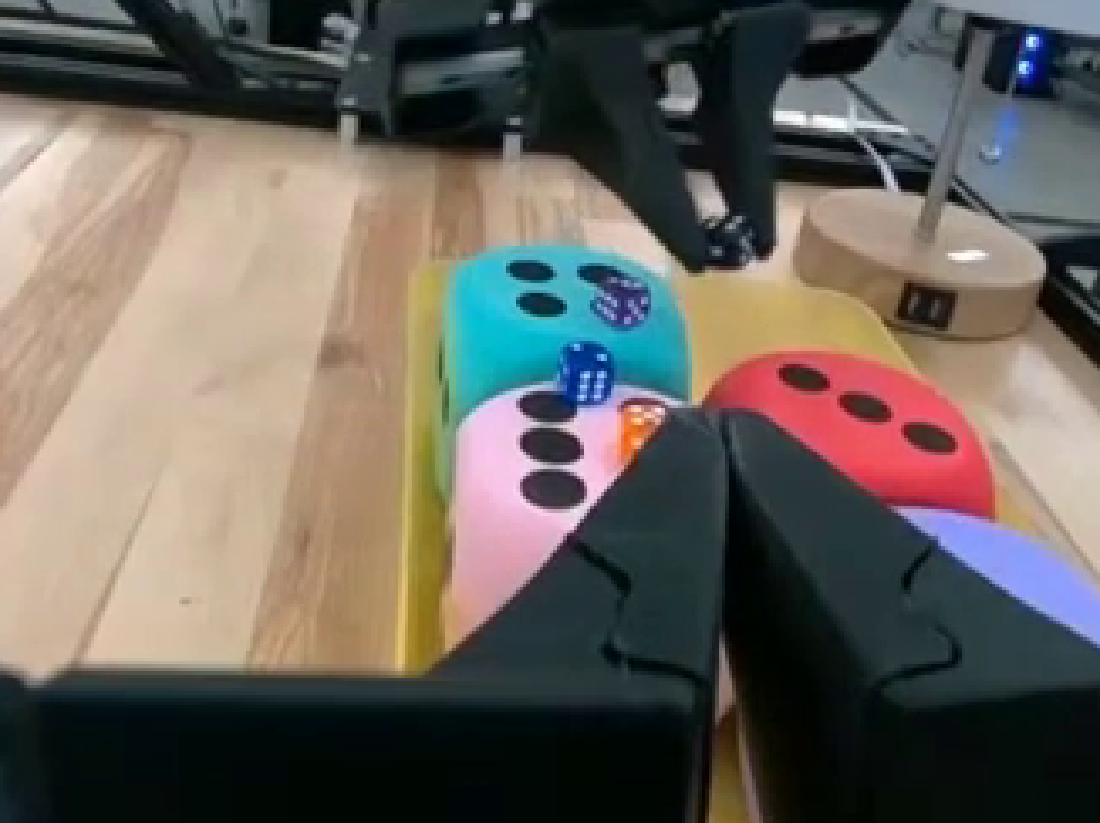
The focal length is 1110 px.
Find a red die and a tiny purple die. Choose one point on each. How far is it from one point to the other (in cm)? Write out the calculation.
Red die: pixel (868, 416), depth ≈ 34.1 cm
Tiny purple die: pixel (585, 359), depth ≈ 32.6 cm
Offset in the image plane ≈ 8.9 cm
Depth offset = 34.1 − 32.6 = 1.5 cm
Straight-line distance = √(offset in the image plane² + depth offset²) = √(8.9² + 1.5²) = 9.0 cm
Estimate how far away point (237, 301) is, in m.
0.505
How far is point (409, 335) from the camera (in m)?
0.501
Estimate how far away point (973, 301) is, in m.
0.587
